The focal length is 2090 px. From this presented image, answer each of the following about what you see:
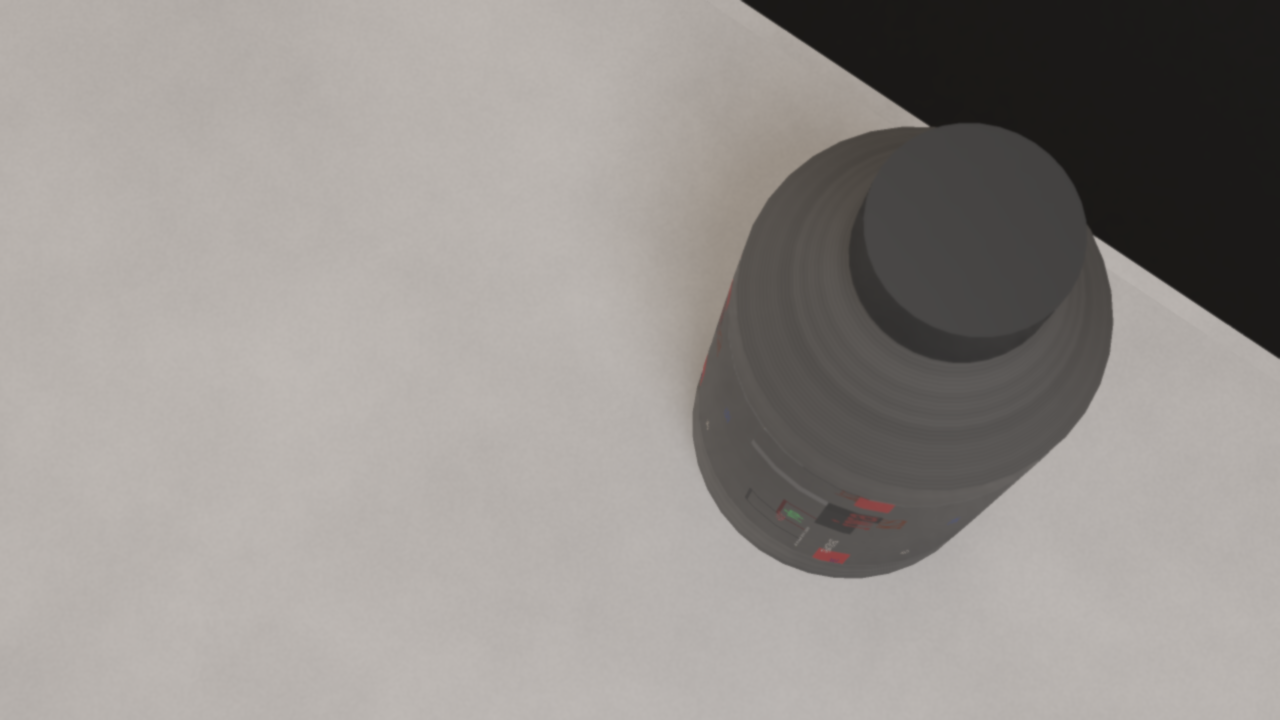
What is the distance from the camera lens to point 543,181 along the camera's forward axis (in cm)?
39.7

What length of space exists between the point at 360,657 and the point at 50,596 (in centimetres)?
5.6

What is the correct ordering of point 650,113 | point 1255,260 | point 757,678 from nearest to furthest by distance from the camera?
point 757,678, point 650,113, point 1255,260

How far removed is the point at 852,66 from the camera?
58.54 inches

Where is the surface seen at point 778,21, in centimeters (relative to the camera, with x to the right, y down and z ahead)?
(10.1, -24.6, 151.7)

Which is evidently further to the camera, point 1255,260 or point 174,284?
point 1255,260

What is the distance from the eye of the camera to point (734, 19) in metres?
0.41

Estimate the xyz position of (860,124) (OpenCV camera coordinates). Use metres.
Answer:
(0.043, -0.046, 0.404)

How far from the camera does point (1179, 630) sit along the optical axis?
0.38m

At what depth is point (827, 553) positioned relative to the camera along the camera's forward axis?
0.36 meters

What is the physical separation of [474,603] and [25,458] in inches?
3.36

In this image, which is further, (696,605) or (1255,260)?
(1255,260)

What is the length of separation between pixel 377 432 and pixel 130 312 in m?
0.05

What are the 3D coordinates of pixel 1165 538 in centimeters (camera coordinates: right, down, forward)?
(9.7, 3.3, 38.6)

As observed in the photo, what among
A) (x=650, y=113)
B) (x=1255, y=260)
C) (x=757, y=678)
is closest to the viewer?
(x=757, y=678)

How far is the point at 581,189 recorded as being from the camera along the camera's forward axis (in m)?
0.40

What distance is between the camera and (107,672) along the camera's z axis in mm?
368

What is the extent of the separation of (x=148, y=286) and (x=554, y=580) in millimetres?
93

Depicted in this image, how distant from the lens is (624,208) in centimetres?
39.7

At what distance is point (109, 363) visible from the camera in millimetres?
383

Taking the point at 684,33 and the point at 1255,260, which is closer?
the point at 684,33

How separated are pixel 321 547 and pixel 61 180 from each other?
86 millimetres

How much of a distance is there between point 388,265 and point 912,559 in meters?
0.11
